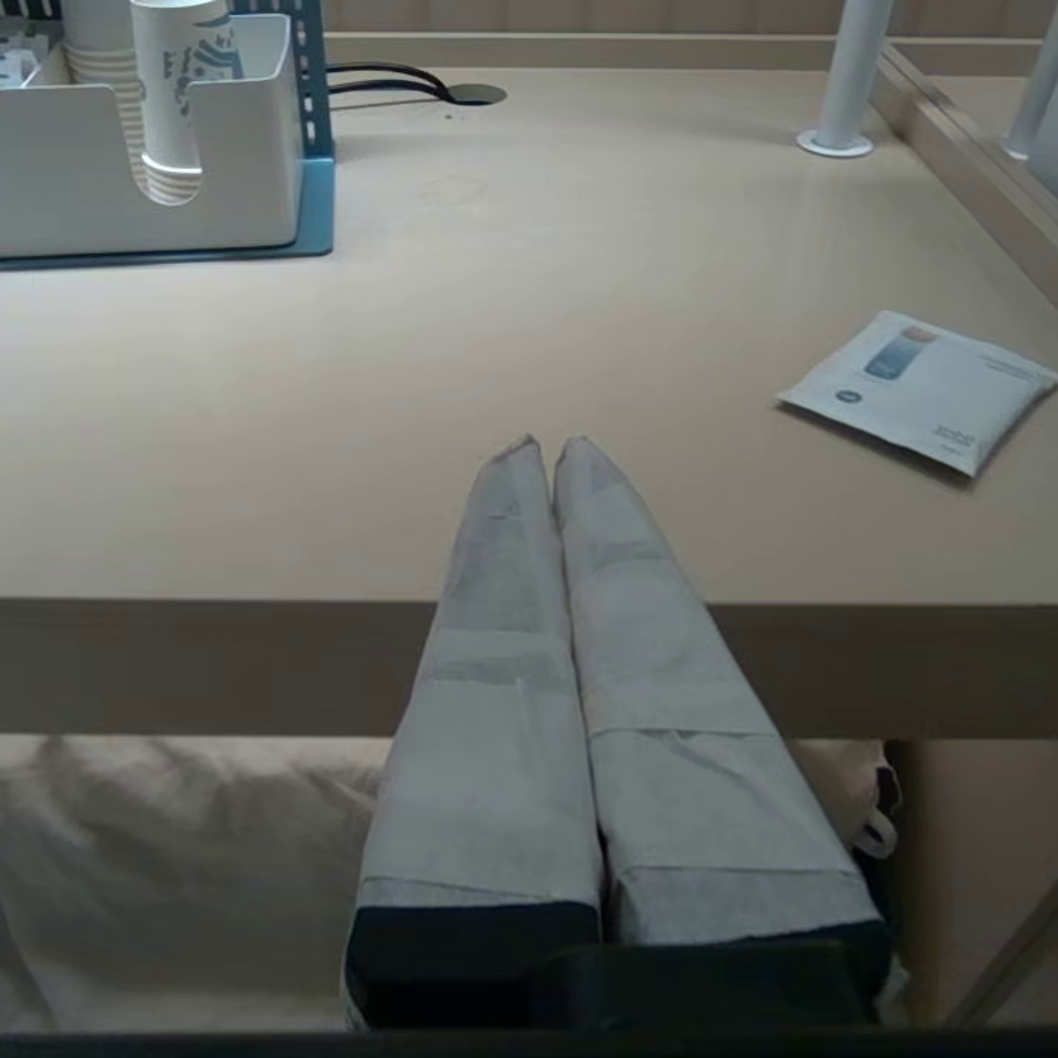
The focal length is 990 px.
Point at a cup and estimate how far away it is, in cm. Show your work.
Pixel: (186, 61)
Endpoints: (142, 81), (243, 70)
Apparent span = sqrt((243 - 142)^2 + (81 - 70)^2) = 102 px
Physical span: about 5.5 cm
Depth = focal length * physical span / apparent span = 990 * 5.5 / 102 = 53.4 cm
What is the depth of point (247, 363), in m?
0.512
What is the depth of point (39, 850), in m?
0.714
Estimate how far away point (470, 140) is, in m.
0.752
